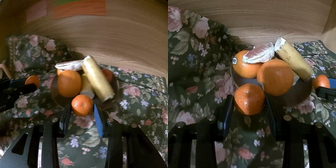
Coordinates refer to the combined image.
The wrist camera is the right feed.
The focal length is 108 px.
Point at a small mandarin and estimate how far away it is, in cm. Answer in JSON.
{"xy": [249, 101], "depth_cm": 10.7}
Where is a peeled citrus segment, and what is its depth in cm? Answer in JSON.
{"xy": [260, 54], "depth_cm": 18.3}
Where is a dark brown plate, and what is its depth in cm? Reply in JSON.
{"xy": [300, 93], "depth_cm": 20.6}
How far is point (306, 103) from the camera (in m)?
0.199
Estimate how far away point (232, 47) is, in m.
0.279
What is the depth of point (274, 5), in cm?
26.8
